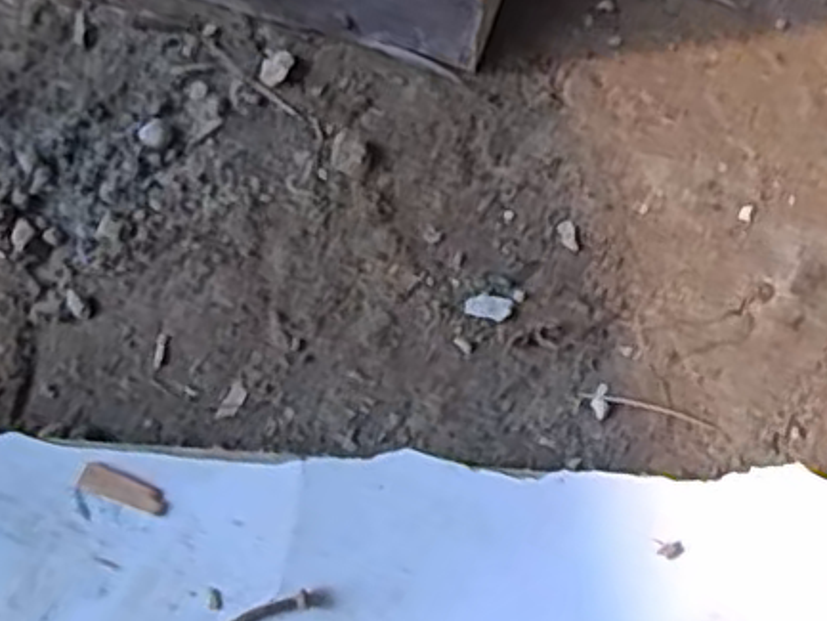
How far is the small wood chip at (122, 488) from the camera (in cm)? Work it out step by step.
Edge pixels: (80, 474), (168, 503)
Real span ≈ 2.7 cm
Apparent span = sqrt((168 - 80)^2 + (503 - 474)^2) = 93 px
Focal length ≈ 1080 px
Depth = focal length * real span / apparent span = 1080 * 2.7 / 93 = 31.4 cm
